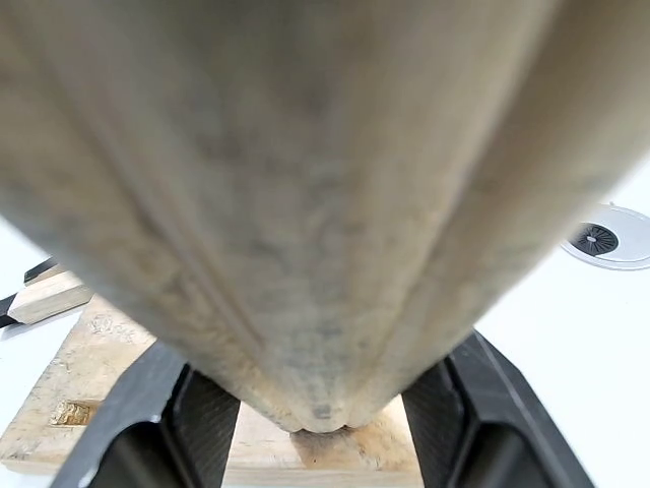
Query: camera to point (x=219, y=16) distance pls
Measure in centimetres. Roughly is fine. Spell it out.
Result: Three centimetres
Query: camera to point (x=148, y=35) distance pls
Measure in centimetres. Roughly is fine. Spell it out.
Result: Three centimetres
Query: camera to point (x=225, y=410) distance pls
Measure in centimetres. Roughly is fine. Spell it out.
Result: Seven centimetres
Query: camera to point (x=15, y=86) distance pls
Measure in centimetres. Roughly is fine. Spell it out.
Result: Three centimetres
